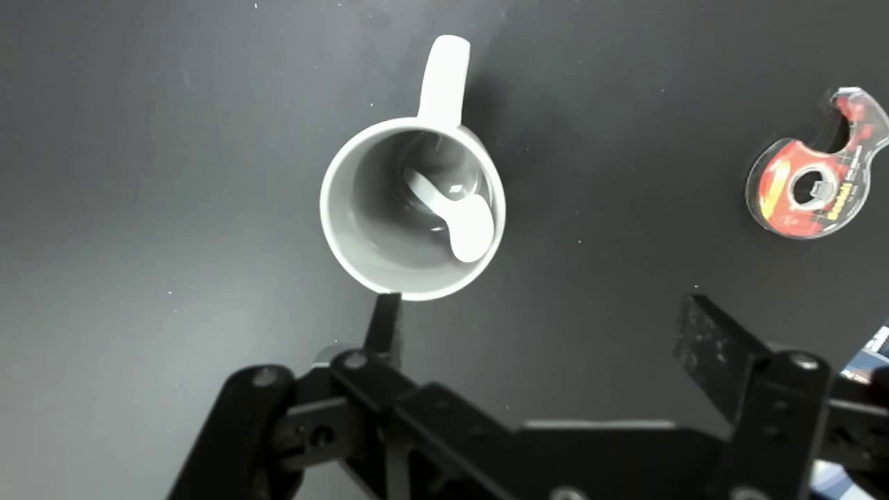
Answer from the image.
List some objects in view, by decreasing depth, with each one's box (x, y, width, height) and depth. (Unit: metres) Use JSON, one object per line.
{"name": "red tape dispenser", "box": [746, 87, 143, 152], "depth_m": 0.320}
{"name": "white mug", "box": [320, 35, 186, 266], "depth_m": 0.272}
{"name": "white plastic spoon", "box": [404, 168, 91, 94], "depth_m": 0.241}

